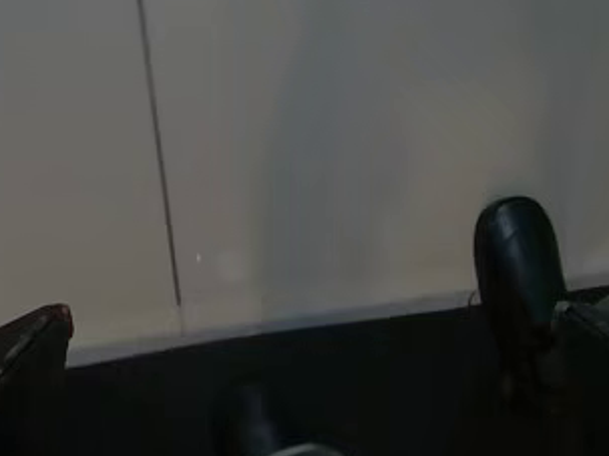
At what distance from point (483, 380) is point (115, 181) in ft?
1.010

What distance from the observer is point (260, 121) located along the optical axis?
0.570 metres

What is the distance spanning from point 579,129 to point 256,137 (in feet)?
0.764

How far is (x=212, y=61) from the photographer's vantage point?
0.565 metres

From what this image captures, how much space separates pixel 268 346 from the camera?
57.7 cm

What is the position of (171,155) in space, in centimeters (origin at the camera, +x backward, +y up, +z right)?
(-56.6, 5.1, -9.3)

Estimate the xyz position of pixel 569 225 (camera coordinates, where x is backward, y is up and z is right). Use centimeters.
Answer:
(-60.9, 0.1, 19.7)

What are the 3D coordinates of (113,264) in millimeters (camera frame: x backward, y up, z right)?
(-567, -26, -135)

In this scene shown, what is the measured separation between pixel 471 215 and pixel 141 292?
242mm

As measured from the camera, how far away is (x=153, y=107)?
0.565 m

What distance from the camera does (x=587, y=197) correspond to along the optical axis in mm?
600

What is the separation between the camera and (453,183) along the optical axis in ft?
1.905

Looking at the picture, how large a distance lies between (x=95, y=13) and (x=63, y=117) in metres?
0.075

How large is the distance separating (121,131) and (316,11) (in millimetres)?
160

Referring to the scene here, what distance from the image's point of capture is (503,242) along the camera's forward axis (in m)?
0.594

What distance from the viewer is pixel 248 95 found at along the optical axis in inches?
22.38

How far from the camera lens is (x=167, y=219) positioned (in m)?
0.570

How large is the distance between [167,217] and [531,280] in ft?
0.862
